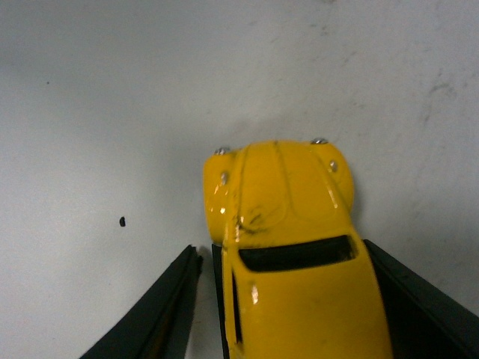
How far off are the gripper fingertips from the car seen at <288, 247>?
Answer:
22 mm.
